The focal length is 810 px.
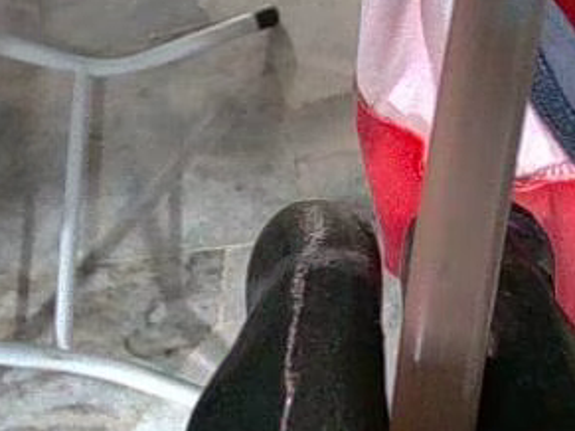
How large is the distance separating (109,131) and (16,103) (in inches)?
6.85

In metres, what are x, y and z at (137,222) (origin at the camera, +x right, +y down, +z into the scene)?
(-0.174, 0.008, 0.948)

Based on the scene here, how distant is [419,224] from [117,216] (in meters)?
0.923

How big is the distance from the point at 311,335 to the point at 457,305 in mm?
12

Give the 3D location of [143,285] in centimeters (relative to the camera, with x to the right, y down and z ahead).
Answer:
(-16.2, 7.9, 92.1)

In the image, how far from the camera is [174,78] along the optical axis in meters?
0.984

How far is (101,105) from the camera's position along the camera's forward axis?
101.9cm

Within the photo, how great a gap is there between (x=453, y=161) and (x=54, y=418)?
93.9 cm

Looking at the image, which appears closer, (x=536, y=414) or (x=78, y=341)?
(x=536, y=414)

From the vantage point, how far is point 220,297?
87.1 centimetres

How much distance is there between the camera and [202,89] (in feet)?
3.156

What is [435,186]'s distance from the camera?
0.061m

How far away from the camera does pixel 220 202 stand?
2.969 ft

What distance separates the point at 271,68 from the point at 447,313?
0.889 meters

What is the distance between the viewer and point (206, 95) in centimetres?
95.6

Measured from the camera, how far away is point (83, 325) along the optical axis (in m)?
0.945

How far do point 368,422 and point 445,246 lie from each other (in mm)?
14

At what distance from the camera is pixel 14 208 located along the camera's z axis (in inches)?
40.83

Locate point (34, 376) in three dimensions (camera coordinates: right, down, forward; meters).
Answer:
(-0.293, 0.187, 0.955)
